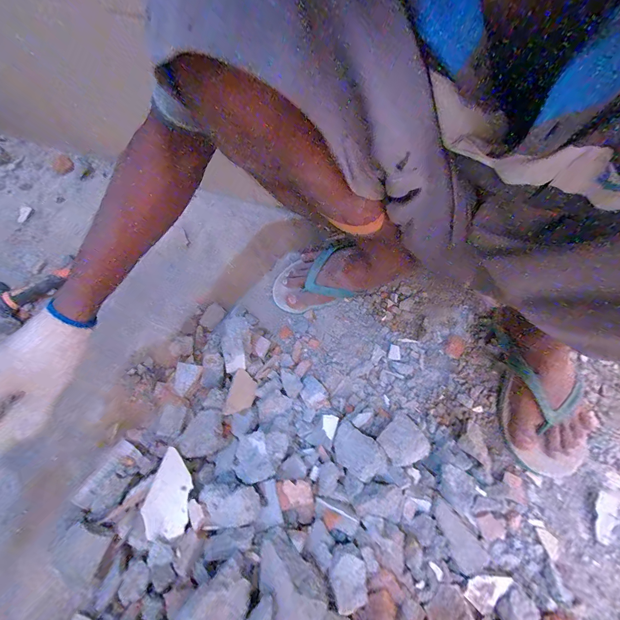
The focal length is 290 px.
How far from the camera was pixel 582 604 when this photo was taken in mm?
337

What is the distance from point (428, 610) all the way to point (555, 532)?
0.635ft

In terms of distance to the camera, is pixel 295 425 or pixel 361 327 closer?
pixel 295 425

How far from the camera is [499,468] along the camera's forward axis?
0.399 meters

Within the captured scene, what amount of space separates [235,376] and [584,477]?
0.510 meters

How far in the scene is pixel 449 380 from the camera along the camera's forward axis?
0.471 meters

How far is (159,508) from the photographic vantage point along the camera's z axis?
1.140ft

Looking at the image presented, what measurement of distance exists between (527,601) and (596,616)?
7.8 cm

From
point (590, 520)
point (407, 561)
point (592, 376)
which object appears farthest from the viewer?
point (592, 376)

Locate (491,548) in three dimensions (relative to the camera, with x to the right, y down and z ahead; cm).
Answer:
(22.1, 29.2, 35.3)

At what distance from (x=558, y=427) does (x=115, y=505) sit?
0.604 meters

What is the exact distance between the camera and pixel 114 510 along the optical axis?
36.7cm

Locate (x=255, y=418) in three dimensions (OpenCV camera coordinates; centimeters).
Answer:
(-8.0, 15.9, 42.2)

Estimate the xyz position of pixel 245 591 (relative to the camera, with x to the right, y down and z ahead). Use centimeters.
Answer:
(-6.6, 28.7, 29.4)

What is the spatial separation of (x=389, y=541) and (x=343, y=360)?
238 millimetres

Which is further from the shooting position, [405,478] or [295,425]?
[295,425]

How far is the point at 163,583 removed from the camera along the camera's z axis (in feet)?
1.042

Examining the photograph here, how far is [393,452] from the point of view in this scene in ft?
1.283

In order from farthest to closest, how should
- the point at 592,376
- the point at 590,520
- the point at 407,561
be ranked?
the point at 592,376, the point at 590,520, the point at 407,561

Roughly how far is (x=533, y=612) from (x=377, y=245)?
53.3 centimetres

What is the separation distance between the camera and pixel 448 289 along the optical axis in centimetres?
53.2

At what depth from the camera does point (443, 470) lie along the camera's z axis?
389mm
